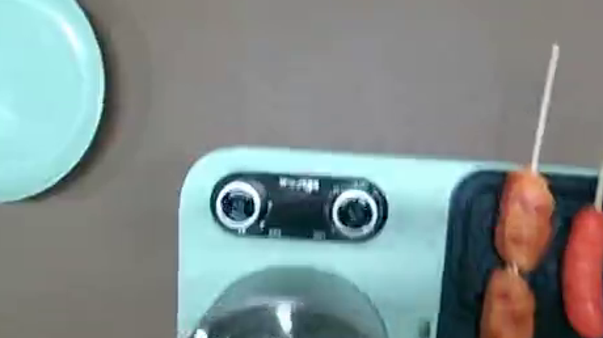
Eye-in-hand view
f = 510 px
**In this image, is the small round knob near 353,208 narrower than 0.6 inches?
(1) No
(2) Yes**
1

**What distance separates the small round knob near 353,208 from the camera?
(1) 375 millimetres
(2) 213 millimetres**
1

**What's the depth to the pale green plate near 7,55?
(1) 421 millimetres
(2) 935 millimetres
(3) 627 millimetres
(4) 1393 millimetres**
1

